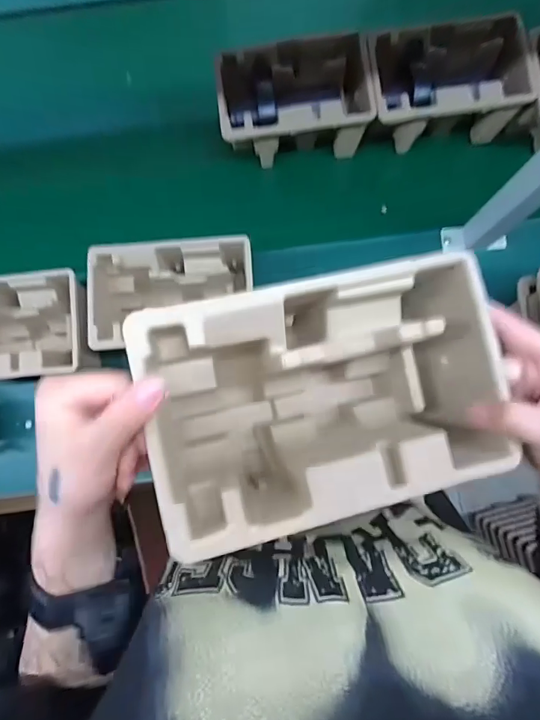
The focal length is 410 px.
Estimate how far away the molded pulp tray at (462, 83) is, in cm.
63.8
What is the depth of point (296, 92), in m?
0.600
